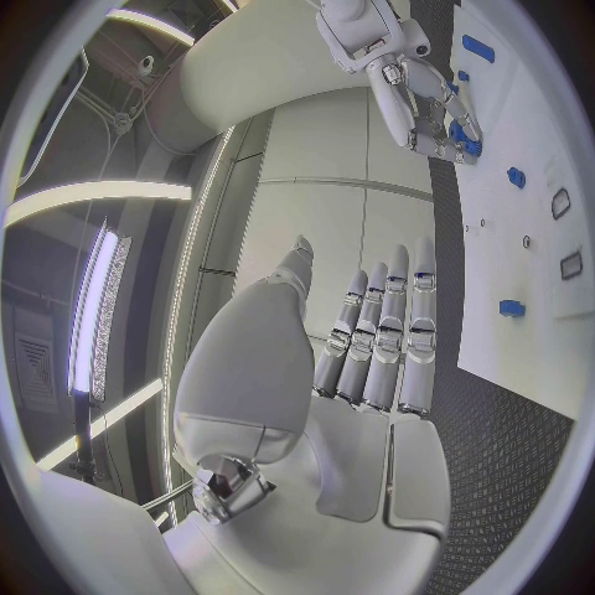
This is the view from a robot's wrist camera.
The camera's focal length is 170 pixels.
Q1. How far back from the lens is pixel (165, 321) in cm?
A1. Pixel (165, 321) lies at roughly 134 cm from the camera.

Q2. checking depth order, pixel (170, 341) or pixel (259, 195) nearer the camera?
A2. In the comparison between pixel (170, 341) and pixel (259, 195), the closer to the camera is pixel (259, 195).

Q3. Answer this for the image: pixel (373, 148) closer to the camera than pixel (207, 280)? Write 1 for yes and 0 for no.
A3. 1

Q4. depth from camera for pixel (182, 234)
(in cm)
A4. Pixel (182, 234) lies at roughly 136 cm from the camera.

